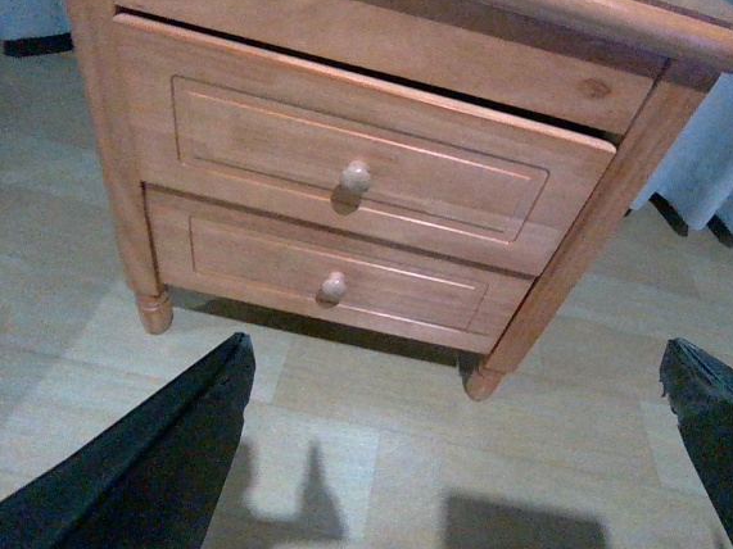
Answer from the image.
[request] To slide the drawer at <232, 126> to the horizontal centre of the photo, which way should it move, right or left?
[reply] Right
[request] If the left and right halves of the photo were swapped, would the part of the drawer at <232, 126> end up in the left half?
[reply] No
